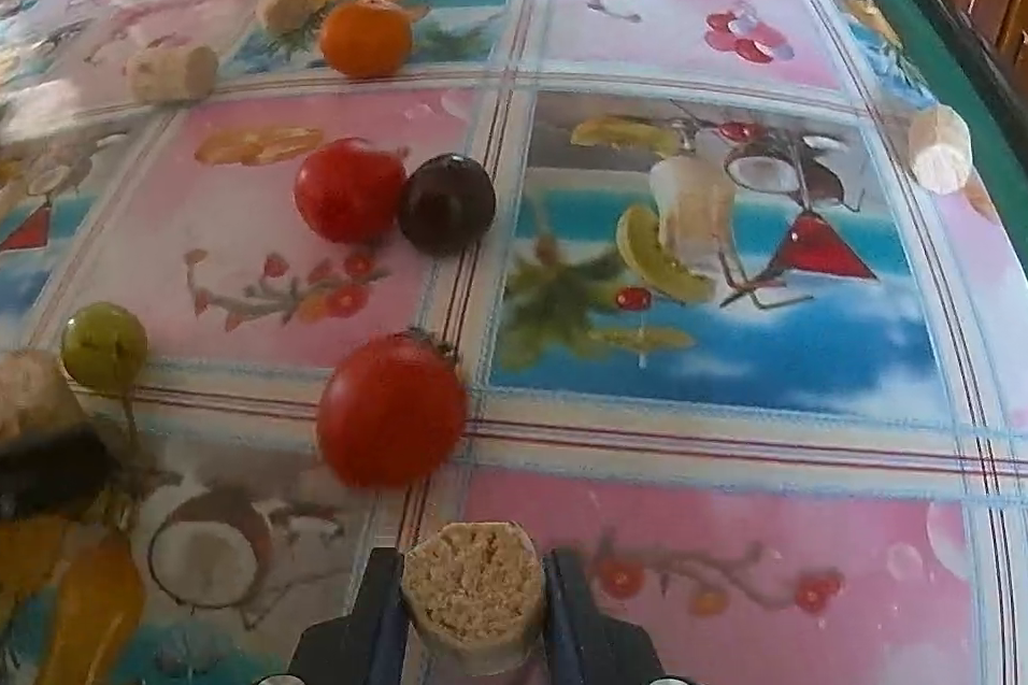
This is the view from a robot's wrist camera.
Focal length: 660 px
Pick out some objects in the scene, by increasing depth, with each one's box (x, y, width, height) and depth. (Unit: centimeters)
1. red tomato: [316, 332, 151, 156], 12.9 cm
2. green tomato: [60, 301, 88, 97], 15.7 cm
3. red tomato: [294, 138, 112, 106], 17.2 cm

